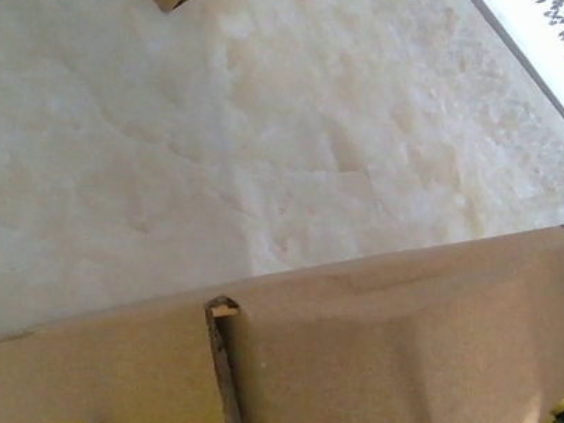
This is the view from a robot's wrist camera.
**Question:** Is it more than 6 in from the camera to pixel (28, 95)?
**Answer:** Yes

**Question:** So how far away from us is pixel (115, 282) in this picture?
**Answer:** 0.228 m

